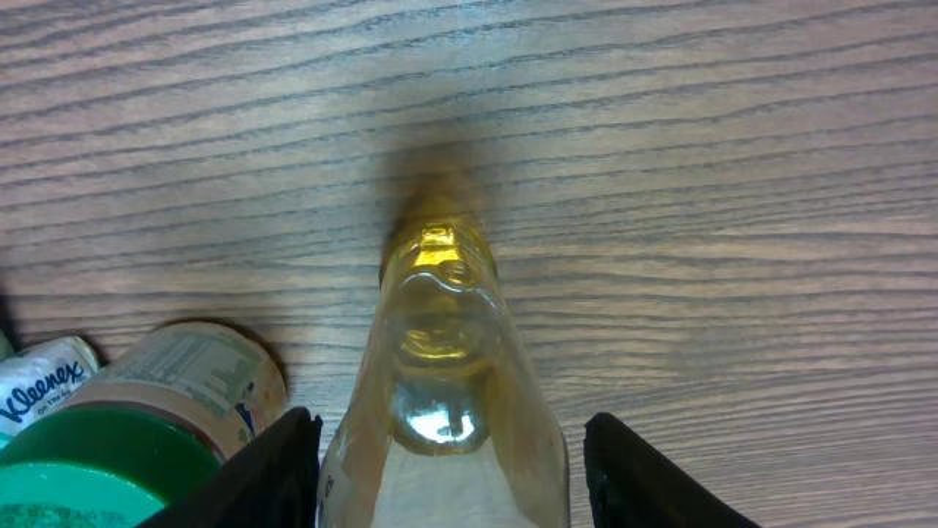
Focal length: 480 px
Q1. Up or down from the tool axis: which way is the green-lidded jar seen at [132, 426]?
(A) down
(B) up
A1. A

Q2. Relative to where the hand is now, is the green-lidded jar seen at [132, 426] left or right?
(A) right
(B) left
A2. B

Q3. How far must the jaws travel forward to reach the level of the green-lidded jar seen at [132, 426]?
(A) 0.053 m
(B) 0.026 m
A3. B

